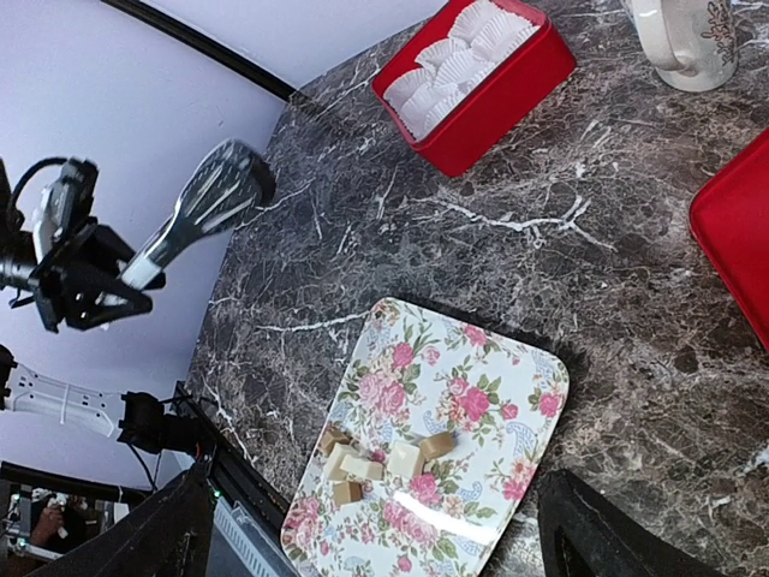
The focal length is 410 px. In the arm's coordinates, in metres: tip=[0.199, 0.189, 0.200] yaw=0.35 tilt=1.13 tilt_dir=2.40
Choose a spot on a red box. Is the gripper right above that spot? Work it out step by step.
Red box: pixel (543, 63)
Where the gripper would land: (593, 474)
Offset right in the picture ~ 0.058 m (measured in the arm's xy plane; from this camera angle, the point appears left of the landing spot)
Offset up in the picture ~ 0.324 m
Picture right, in the arm's axes = (cos(yaw), sin(yaw)) = (cos(0.35), sin(0.35)) = (0.939, 0.343)
Picture up, in the arm's axes = (-sin(yaw), cos(yaw)) = (-0.343, 0.939)
Move = offset right * picture right + offset up * picture up = 0.058 * (0.939, 0.343) + 0.324 * (-0.343, 0.939) = (-0.057, 0.324) m
Target = tip + move = (0.199, 0.189) + (-0.057, 0.324) = (0.142, 0.513) m
Distance to move = sqrt((-0.057)**2 + 0.324**2) = 0.329 m
Lined up (within 0.02 m)? 0.329 >= 0.02, so no
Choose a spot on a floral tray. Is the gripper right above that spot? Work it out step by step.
Floral tray: pixel (428, 373)
Where the gripper would land: (593, 474)
Offset right in the picture ~ -0.127 m
Offset up in the picture ~ 0.098 m
Picture right, in the arm's axes = (cos(yaw), sin(yaw)) = (cos(0.35), sin(0.35)) = (0.939, 0.343)
Picture up, in the arm's axes = (-sin(yaw), cos(yaw)) = (-0.343, 0.939)
Move = offset right * picture right + offset up * picture up = -0.127 * (0.939, 0.343) + 0.098 * (-0.343, 0.939) = (-0.153, 0.048) m
Target = tip + move = (0.199, 0.189) + (-0.153, 0.048) = (0.046, 0.237) m
Distance to move = sqrt((-0.153)**2 + 0.048**2) = 0.160 m
Lined up (within 0.02 m)? 0.160 >= 0.02, so no
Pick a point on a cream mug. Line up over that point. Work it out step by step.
Cream mug: pixel (687, 36)
Where the gripper would land: (593, 474)
Offset right in the picture ~ 0.163 m
Offset up in the picture ~ 0.229 m
Picture right, in the arm's axes = (cos(yaw), sin(yaw)) = (cos(0.35), sin(0.35)) = (0.939, 0.343)
Picture up, in the arm's axes = (-sin(yaw), cos(yaw)) = (-0.343, 0.939)
Move = offset right * picture right + offset up * picture up = 0.163 * (0.939, 0.343) + 0.229 * (-0.343, 0.939) = (0.075, 0.271) m
Target = tip + move = (0.199, 0.189) + (0.075, 0.271) = (0.274, 0.460) m
Distance to move = sqrt(0.075**2 + 0.271**2) = 0.281 m
Lined up before moving (within 0.02 m)? 0.281 >= 0.02, so no
